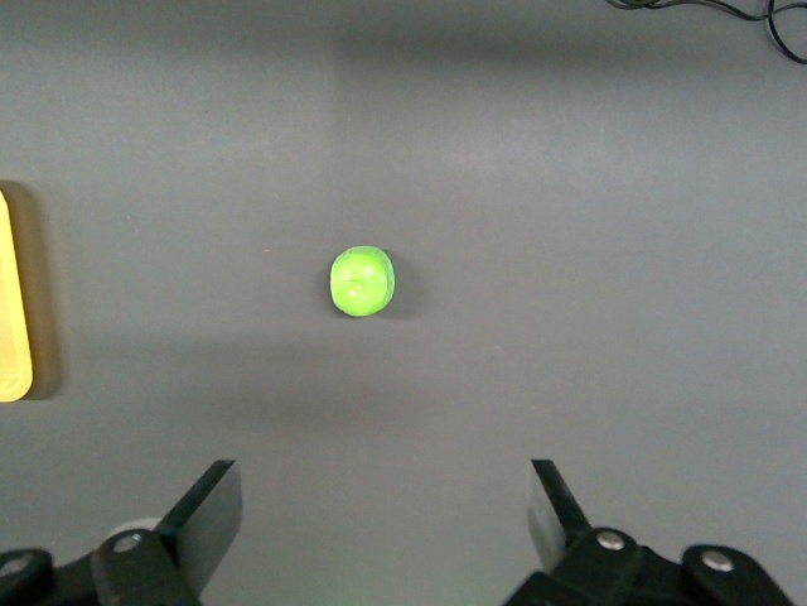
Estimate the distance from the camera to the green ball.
49.7 cm.
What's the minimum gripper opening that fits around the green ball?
6.5 cm.
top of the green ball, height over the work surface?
6.8 cm.
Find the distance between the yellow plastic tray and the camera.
59.1 cm.
